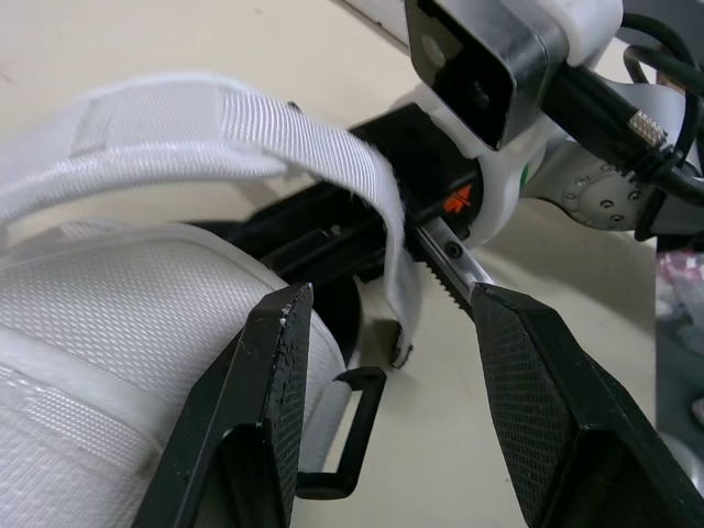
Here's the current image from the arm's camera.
How much further from the lens than the spot at x=309, y=318 is the spot at x=419, y=252?
Answer: 33 mm
what is distance of the spot at x=58, y=345 to the camera
Answer: 77 mm
Relative to the camera, is the spot at x=242, y=356 nearer than the spot at x=113, y=250?
Answer: yes
What is the distance between the camera and the spot at x=535, y=459?
Answer: 69 mm
Based on this photo, what's the distance between the spot at x=113, y=250 and the spot at x=419, y=252?
Answer: 88 mm
